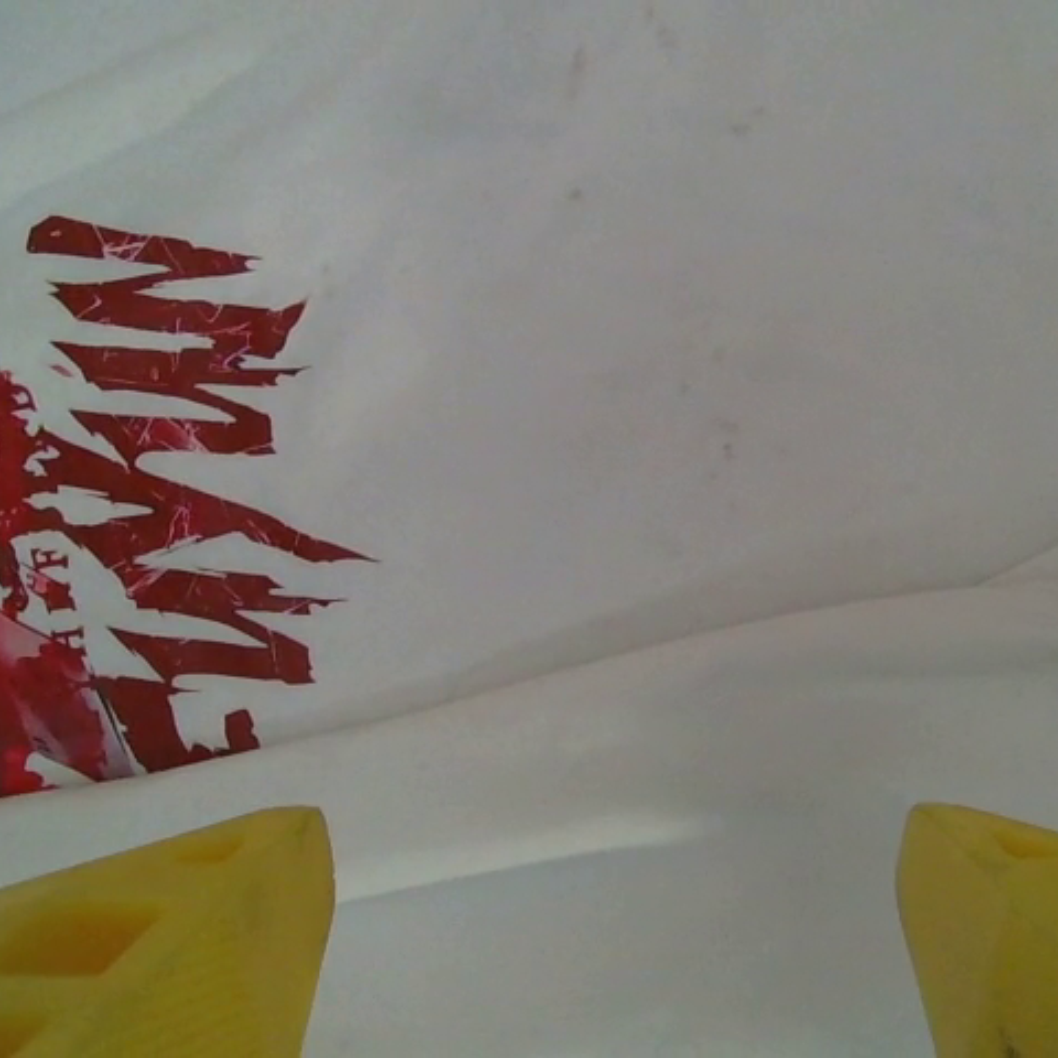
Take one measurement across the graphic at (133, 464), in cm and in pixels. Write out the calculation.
Physical span: about 12.0 cm
Edge pixels: (133, 234), (133, 772)
Apparent span = 772 - 234 = 538 px
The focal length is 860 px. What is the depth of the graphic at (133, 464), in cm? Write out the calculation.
Depth = focal length * physical span / apparent span = 860 * 12.0 / 538 = 19.2 cm
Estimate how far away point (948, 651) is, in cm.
15.4
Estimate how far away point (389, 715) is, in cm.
17.8
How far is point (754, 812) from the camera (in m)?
0.16
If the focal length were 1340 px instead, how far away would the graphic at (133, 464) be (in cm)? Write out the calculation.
Depth = focal length * physical span / apparent span = 1340 * 12.0 / 538 = 29.9 cm
